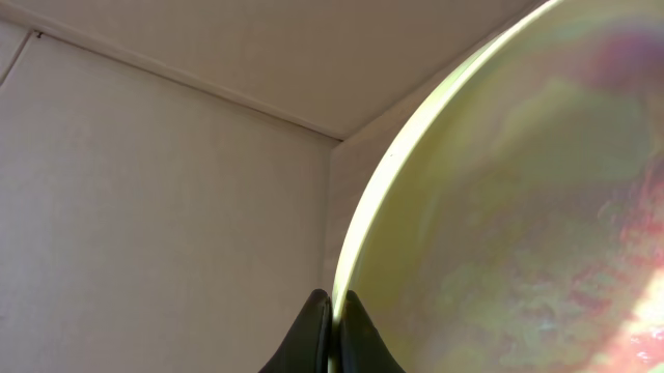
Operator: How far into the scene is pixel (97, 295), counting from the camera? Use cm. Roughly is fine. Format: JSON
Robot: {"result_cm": 55}
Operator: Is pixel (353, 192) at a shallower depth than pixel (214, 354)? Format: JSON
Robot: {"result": false}
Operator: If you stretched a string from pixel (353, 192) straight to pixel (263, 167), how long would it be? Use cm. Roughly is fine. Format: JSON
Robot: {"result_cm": 21}
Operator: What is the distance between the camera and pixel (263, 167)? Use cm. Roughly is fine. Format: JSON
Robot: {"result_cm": 77}
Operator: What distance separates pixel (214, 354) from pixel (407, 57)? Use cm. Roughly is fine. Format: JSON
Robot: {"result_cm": 63}
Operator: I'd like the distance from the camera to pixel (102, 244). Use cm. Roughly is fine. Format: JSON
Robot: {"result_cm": 58}
